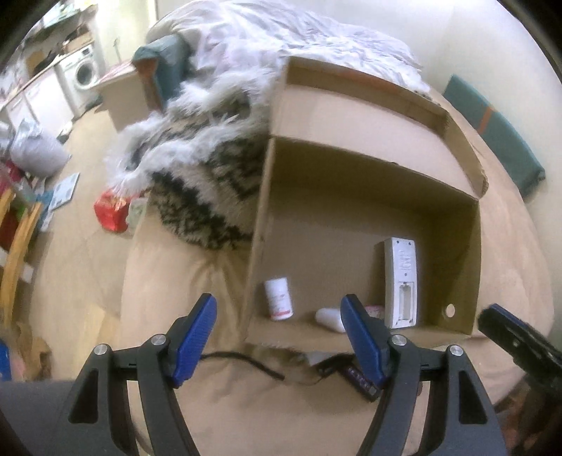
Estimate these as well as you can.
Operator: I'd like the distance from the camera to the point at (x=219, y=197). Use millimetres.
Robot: 243 millimetres.
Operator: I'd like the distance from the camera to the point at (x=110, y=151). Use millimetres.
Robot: 255 millimetres.
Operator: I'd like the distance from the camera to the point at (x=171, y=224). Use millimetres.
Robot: 282 millimetres.
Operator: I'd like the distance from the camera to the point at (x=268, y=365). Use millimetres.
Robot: 221 millimetres.
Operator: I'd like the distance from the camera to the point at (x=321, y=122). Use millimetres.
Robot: 204 millimetres.
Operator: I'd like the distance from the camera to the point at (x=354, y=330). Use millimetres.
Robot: 88 millimetres.
